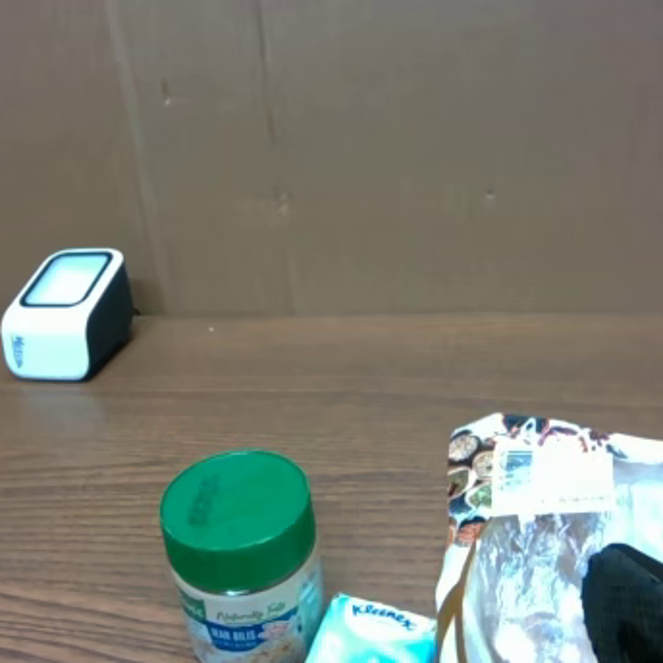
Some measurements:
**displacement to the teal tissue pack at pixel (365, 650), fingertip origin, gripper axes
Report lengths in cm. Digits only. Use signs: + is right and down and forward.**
[3.1, 15.2, 11.1]

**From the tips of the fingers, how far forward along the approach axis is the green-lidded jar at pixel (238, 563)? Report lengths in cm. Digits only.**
11.6

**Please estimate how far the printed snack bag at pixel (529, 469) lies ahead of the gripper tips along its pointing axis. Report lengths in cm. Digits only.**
15.5

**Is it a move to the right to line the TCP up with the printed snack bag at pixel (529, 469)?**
Yes

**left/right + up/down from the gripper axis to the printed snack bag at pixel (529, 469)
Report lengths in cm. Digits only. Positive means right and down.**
[10.4, 9.2]

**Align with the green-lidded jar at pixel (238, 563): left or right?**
left

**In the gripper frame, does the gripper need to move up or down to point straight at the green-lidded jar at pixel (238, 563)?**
down

